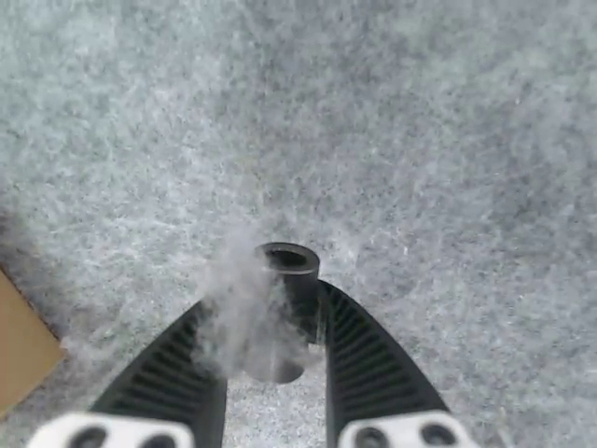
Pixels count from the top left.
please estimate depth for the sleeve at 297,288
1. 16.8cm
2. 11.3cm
2
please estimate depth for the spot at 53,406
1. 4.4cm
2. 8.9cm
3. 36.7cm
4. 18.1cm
4
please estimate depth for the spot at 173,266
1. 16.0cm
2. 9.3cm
1
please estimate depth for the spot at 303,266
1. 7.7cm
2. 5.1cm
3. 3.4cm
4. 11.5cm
4
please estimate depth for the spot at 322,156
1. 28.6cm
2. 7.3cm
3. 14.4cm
3
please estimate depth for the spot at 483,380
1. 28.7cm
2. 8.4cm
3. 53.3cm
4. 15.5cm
4
